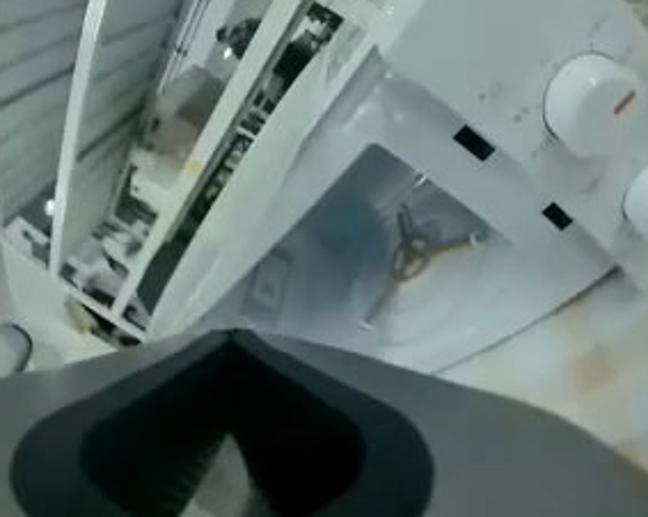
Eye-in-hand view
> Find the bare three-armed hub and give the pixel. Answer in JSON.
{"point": [411, 250]}
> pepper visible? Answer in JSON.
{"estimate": false}
